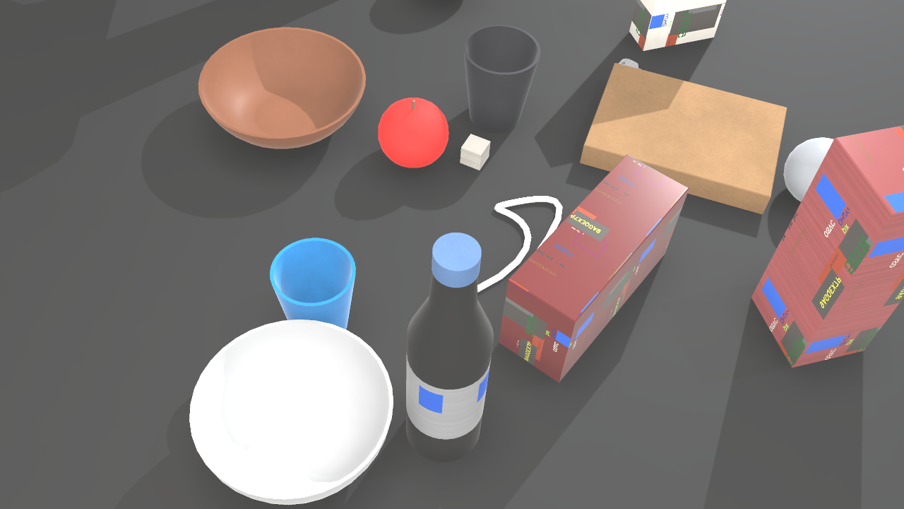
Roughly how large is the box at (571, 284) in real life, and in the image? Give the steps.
True span ~ 20.1 cm
Edge pixels: (515, 353), (662, 174)
Span in the image = sqrt((662 - 515)**2 + (353 - 174)**2) = 232 px
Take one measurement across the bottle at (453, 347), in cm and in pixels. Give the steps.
True span ~ 5.8 cm
Edge pixels: (406, 346), (492, 348)
Span in the image = sqrt((492 - 406)**2 + (348 - 346)**2) = 86 px
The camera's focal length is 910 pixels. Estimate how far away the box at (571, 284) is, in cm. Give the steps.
Depth = focal length * true span / span in the image = 910 * 20.1 / 232 = 78.8 cm
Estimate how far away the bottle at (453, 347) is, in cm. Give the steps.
Depth = focal length * true span / span in the image = 910 * 5.8 / 86 = 61.4 cm
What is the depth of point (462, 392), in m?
0.634
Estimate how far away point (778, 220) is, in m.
0.891
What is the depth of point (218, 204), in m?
0.871
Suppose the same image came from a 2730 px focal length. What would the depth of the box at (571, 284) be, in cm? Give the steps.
Depth = focal length * true span / span in the image = 2730 * 20.1 / 232 = 236.5 cm
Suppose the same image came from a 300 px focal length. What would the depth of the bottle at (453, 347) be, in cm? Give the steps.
Depth = focal length * true span / span in the image = 300 * 5.8 / 86 = 20.2 cm
